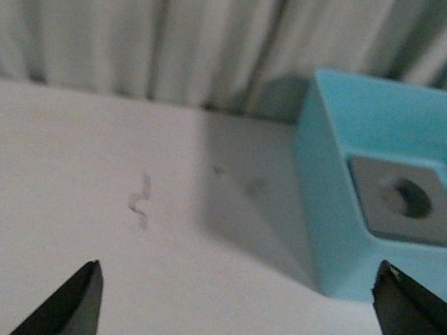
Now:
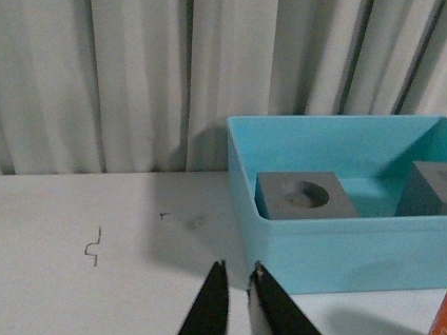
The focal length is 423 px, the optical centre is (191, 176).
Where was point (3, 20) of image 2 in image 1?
out of view
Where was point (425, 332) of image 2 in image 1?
out of view
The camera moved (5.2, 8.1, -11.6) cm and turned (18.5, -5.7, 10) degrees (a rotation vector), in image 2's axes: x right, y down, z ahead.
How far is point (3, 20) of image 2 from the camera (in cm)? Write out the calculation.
Same point in image 1: out of view, so can't triangulate
Depth ≈ 48.9 cm
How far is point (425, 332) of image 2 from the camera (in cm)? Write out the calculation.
Same point in image 1: out of view, so can't triangulate
Depth ≈ 39.3 cm
